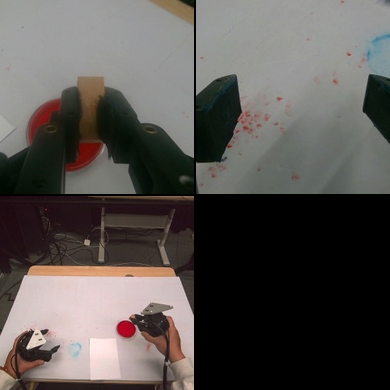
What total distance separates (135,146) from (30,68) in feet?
0.623

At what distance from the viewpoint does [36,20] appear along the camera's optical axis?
270 mm

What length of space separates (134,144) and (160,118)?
0.161m

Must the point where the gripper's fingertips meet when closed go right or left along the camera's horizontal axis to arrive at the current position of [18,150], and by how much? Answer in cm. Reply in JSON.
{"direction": "left", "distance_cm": 7.4}

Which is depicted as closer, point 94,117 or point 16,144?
point 94,117

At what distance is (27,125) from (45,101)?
1.63 inches

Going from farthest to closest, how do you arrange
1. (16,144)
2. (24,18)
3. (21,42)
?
(24,18) → (21,42) → (16,144)

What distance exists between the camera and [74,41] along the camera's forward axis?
0.261 m

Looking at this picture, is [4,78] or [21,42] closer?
[4,78]

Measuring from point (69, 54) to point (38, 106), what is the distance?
0.091 m

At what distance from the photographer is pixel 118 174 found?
17.8cm

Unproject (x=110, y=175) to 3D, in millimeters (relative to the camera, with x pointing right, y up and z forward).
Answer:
(13, -77, 176)

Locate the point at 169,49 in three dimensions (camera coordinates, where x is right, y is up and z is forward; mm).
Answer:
(113, 75, 292)

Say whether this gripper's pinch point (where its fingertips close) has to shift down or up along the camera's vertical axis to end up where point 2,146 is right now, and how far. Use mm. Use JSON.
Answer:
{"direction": "down", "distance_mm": 44}

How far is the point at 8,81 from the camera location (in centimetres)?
20.5

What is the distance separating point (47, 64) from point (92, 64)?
6.1 centimetres

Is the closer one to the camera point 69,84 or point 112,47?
point 69,84

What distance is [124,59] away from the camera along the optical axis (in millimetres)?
261

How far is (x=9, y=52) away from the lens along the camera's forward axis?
227mm

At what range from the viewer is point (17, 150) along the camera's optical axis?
0.167 meters

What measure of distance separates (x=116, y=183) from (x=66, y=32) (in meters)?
0.217

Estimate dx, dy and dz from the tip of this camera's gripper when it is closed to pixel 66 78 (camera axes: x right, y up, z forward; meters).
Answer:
(-0.034, 0.030, 0.111)

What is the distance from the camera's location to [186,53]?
0.963 feet

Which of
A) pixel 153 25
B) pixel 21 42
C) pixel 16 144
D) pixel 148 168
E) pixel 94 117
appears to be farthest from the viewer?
pixel 153 25

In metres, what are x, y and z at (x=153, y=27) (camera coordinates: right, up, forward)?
(0.097, 0.119, 0.314)

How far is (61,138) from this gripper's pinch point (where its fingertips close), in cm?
4.9

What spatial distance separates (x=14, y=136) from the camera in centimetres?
17.3
